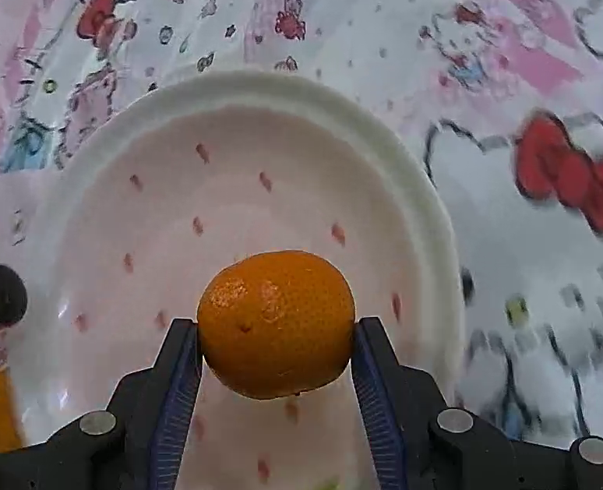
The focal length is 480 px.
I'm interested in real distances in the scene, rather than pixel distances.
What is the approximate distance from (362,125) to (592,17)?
0.339 ft

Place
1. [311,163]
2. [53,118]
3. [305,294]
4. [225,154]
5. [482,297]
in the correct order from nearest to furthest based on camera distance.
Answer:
[305,294] < [482,297] < [311,163] < [225,154] < [53,118]

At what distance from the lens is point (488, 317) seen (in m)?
0.143

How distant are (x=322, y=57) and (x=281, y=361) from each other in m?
0.134

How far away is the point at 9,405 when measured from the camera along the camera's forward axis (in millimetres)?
186

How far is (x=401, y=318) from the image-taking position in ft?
0.505

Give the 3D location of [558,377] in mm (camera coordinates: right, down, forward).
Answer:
(77, 40, 125)

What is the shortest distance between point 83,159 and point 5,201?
3.04 inches

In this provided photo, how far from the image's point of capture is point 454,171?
158 mm

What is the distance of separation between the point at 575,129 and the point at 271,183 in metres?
0.118

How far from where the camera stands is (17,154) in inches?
9.72

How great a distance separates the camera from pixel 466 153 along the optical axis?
0.157m

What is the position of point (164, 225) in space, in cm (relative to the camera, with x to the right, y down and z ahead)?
(-6.2, -0.8, 21.1)

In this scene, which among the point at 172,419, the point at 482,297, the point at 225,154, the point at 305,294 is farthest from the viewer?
the point at 225,154

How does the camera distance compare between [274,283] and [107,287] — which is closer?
[274,283]

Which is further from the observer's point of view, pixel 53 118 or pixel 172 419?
pixel 53 118

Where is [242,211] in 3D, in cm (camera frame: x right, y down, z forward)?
(-2.4, -1.4, 19.7)

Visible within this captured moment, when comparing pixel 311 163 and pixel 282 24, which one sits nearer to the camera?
pixel 311 163

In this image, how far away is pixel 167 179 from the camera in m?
0.211

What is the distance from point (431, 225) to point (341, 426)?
7.4 cm

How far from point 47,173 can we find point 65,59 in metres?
0.079

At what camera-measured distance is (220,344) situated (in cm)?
11.6

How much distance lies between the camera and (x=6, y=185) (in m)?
0.244
